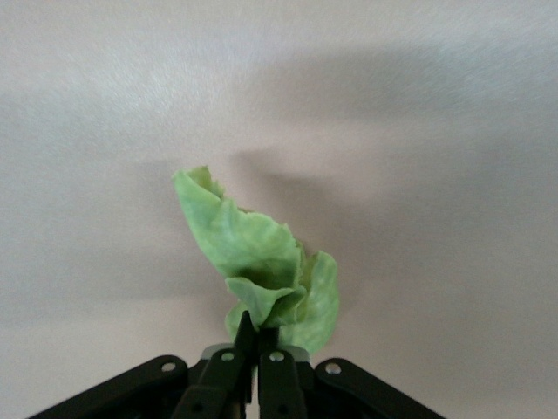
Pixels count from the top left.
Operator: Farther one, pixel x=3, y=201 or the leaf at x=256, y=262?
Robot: The farther one is pixel x=3, y=201.
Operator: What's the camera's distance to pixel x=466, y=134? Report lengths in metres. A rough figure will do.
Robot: Its depth is about 0.18m.
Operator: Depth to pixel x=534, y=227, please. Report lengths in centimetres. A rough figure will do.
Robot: About 20cm.
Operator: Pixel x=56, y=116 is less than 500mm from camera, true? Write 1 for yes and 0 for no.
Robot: 1
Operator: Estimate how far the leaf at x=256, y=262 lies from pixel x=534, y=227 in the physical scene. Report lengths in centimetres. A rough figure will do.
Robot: I'd say 17cm.
